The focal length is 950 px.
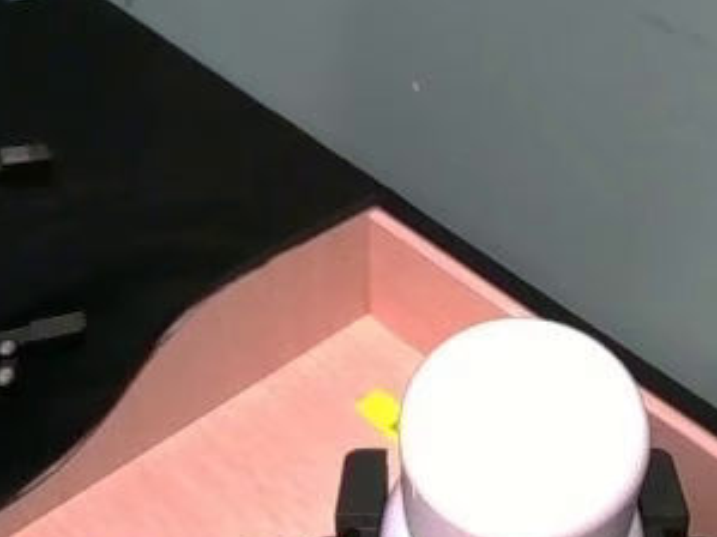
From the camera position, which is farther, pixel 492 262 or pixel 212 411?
pixel 492 262

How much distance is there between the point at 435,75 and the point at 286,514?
285 millimetres

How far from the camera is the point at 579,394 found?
0.129 metres

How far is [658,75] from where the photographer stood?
407mm

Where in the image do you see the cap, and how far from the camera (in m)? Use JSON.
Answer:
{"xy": [521, 439], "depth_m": 0.126}

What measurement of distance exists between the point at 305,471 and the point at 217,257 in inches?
9.42

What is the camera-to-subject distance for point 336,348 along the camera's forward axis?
0.382 meters

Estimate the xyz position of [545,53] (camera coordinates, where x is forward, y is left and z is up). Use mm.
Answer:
(454, -92, 106)

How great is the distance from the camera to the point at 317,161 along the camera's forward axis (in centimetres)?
62.8

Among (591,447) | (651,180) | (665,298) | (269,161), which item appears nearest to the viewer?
(591,447)

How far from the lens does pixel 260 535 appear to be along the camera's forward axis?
1.054ft

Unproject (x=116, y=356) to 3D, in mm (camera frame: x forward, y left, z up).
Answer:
(500, 121, -43)

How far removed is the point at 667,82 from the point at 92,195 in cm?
36.3

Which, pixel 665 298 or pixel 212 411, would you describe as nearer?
pixel 212 411

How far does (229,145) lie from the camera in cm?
64.4

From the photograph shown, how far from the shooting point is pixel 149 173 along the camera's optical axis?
619mm

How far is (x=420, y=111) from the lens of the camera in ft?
1.813

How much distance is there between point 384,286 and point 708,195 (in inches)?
6.28
